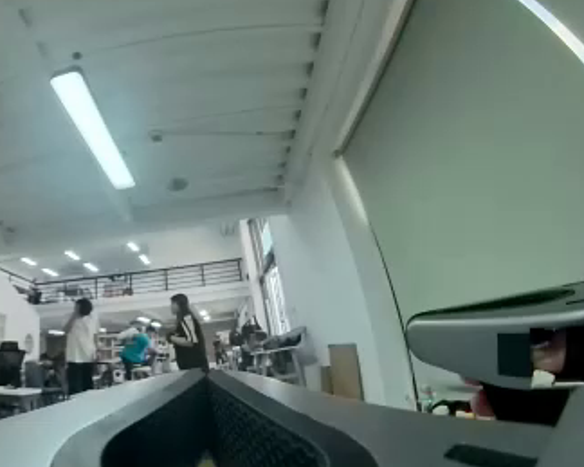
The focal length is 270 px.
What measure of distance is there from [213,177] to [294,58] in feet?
5.03

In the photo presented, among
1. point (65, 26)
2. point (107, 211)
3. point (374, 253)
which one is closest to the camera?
point (65, 26)

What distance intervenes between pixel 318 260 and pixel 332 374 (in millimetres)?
1166

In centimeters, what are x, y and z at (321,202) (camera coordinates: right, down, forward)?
(27.9, -28.2, 259.7)

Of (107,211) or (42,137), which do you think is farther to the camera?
(107,211)

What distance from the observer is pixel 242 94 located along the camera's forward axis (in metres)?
1.97

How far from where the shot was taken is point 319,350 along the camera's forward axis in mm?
3069

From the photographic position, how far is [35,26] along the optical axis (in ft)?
2.80

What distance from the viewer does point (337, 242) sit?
2.40m

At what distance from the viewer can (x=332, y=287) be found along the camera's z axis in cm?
260.3

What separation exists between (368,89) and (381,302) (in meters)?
1.52

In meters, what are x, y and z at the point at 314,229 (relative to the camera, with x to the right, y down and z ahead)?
(0.231, -0.036, 2.857)

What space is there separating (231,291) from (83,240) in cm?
364.9

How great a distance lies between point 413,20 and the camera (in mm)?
1366

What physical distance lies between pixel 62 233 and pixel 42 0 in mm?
2817

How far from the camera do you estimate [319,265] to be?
2.86 metres

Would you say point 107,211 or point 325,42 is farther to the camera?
point 107,211

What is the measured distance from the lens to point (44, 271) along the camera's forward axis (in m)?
4.48

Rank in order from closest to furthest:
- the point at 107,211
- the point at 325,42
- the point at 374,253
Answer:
the point at 325,42 → the point at 374,253 → the point at 107,211

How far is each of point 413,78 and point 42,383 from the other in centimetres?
513.1

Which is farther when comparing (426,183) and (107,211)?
(107,211)

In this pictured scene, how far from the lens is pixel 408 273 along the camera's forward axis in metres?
1.94

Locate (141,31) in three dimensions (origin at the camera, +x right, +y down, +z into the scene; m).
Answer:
(-0.804, -1.231, 1.226)
